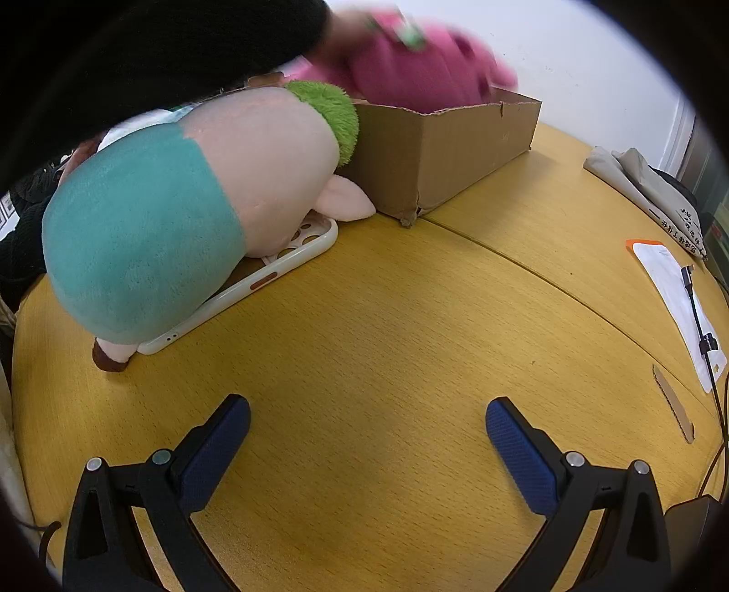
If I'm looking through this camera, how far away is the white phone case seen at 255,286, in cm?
16.0 centimeters
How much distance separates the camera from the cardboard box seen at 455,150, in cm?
17.7 centimeters
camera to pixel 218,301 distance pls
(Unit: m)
0.148 meters
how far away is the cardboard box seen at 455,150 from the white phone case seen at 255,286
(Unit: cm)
17.1 centimeters
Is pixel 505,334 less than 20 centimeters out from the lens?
yes
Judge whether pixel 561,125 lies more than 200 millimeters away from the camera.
yes
